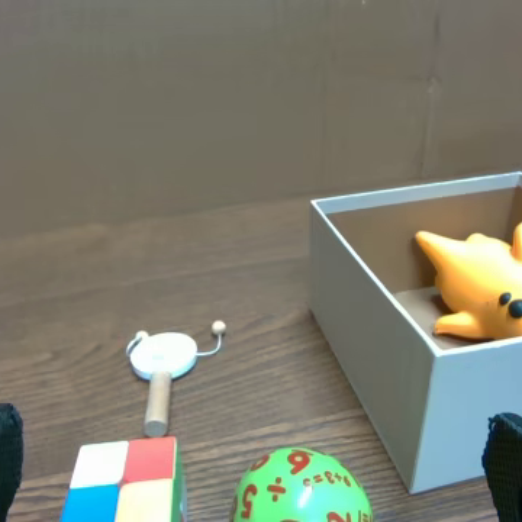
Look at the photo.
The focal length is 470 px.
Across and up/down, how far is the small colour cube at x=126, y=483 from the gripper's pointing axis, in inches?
2.4 in left, then 4.7 in down
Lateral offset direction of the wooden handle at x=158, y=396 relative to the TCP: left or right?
Left
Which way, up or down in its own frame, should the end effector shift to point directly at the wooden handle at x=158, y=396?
Down
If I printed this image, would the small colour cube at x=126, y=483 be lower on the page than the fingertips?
Yes
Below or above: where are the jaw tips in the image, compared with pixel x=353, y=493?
Above
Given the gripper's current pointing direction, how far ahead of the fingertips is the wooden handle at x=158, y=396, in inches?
6.8 in
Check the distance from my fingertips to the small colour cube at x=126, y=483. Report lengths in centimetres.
15.7 cm
